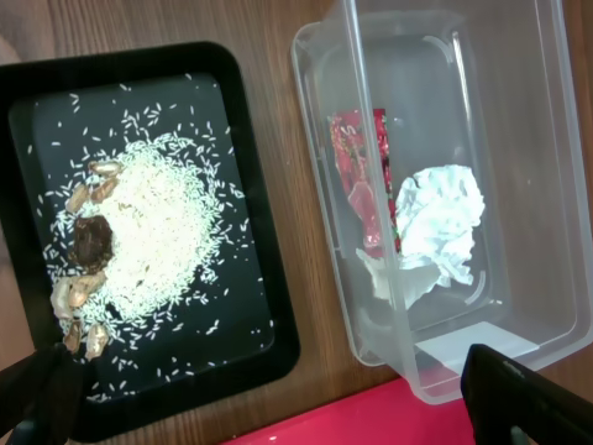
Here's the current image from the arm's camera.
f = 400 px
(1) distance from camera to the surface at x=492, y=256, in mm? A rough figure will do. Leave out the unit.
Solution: 433
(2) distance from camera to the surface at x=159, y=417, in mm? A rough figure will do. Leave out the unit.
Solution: 315
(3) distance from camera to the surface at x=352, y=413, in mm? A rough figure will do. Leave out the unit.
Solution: 385
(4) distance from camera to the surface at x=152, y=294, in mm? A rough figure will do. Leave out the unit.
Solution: 324
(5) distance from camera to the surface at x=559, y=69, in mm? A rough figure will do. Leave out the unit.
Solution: 334
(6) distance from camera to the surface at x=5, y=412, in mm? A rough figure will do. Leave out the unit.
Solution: 67
